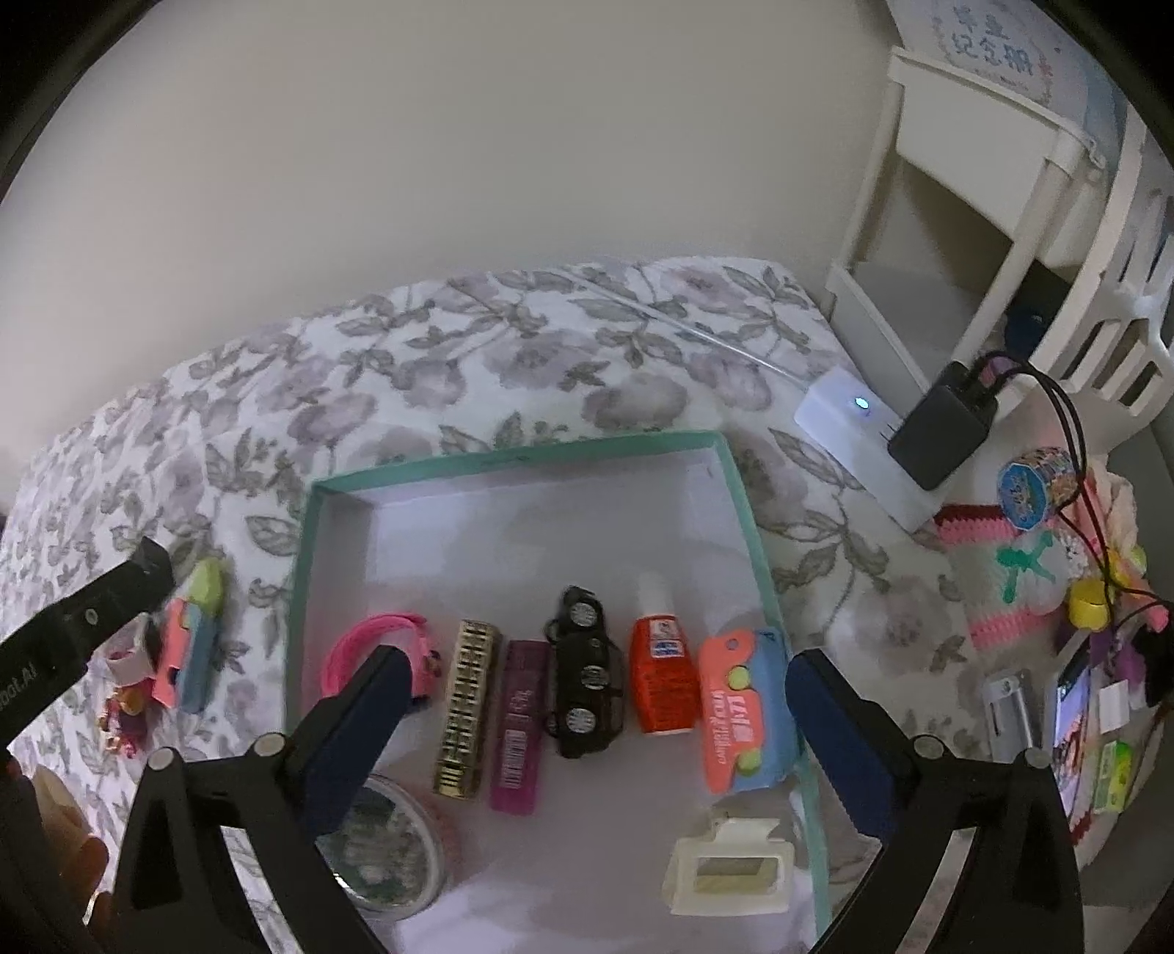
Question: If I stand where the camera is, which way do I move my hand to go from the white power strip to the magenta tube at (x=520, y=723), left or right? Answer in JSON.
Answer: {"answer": "left"}

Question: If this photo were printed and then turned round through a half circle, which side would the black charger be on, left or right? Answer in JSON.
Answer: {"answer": "left"}

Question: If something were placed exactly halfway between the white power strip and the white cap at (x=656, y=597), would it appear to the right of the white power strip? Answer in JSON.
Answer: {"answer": "no"}

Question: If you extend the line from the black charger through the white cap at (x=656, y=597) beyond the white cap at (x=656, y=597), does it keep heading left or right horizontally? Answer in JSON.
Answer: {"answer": "left"}

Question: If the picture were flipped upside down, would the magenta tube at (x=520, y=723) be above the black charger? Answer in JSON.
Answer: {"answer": "yes"}

